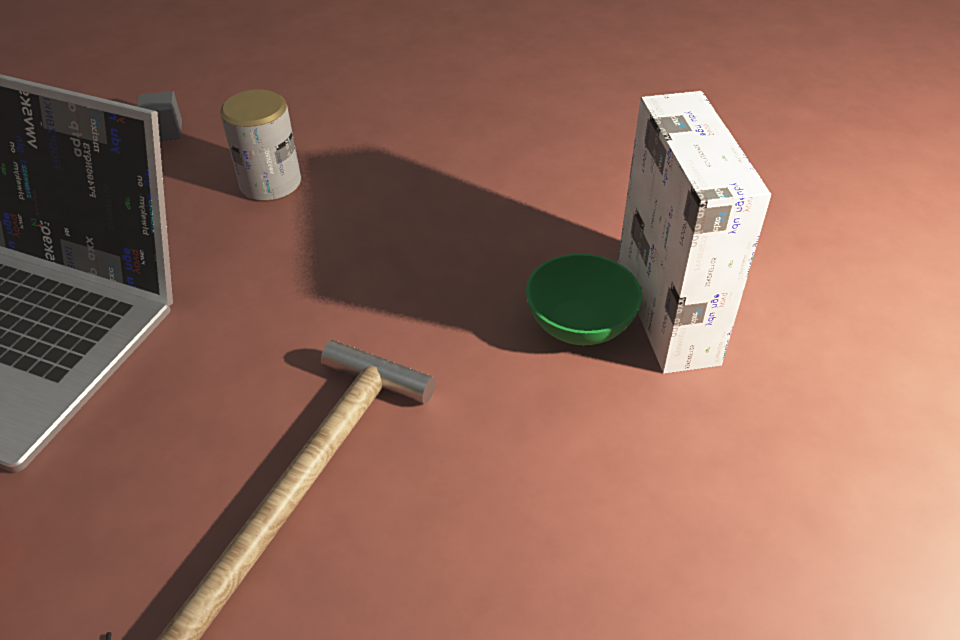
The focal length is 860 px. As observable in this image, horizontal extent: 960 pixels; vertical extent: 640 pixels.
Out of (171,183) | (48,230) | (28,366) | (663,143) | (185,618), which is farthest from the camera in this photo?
(171,183)

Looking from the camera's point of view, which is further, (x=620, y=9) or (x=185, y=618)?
(x=620, y=9)

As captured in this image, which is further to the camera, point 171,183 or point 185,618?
point 171,183

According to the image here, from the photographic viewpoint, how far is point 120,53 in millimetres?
1271

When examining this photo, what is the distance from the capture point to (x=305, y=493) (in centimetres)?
73.0

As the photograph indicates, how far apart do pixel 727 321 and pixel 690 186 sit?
0.153m

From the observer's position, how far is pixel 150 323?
2.820 feet

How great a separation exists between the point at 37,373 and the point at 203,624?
0.330 metres

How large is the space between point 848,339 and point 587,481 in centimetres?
32.0

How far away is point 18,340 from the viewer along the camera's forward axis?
0.843 metres

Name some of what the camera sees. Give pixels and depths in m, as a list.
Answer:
- hammer (296, 480): 0.711 m
- bowl (583, 298): 0.886 m

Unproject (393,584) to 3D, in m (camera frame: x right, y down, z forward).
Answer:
(-0.068, 0.207, 0.670)

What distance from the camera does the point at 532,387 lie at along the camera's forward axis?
81.0 cm

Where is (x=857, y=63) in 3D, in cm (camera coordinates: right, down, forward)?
(54.3, -36.9, 123.0)

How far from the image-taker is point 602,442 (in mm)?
764

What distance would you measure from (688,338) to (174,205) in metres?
0.616

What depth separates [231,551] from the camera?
0.664 metres

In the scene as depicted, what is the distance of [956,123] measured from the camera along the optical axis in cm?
111.9
